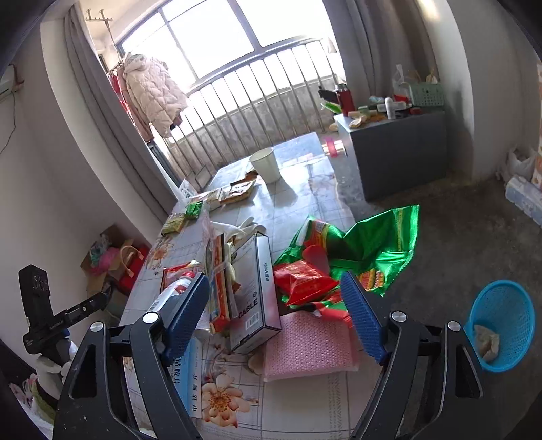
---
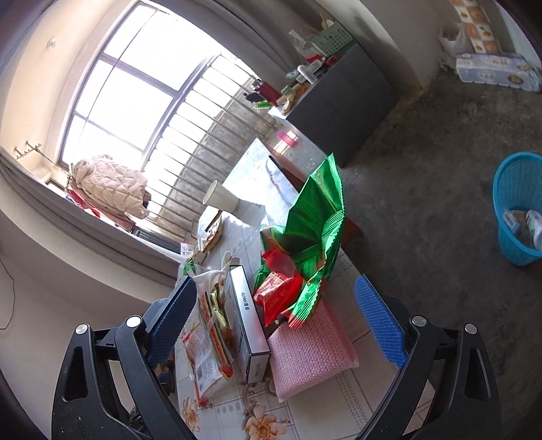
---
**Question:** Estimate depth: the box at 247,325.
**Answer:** 23.7 centimeters

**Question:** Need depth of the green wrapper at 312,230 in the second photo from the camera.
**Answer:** 24.7 centimeters

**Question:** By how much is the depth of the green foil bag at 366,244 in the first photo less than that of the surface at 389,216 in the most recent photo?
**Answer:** 45.0 centimeters

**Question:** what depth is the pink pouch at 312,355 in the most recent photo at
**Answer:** 16.8 centimeters

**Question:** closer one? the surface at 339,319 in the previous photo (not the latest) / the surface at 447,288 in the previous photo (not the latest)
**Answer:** the surface at 339,319 in the previous photo (not the latest)

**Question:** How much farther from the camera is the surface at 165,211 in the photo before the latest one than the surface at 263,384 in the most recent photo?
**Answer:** 120.0 centimeters

